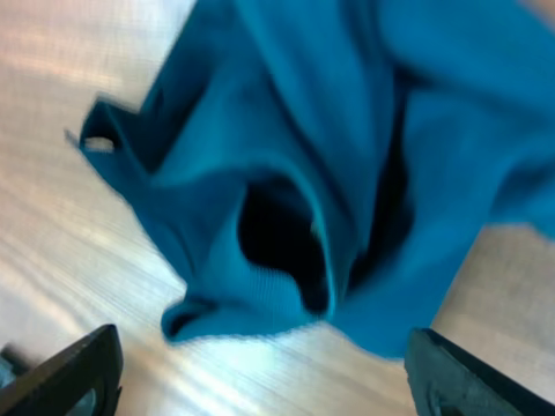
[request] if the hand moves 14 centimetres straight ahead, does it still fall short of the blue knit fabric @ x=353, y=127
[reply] No
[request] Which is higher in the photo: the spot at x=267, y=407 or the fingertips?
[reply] The fingertips
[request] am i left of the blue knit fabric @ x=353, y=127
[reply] Yes
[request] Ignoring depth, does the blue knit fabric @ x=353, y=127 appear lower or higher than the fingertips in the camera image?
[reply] Higher
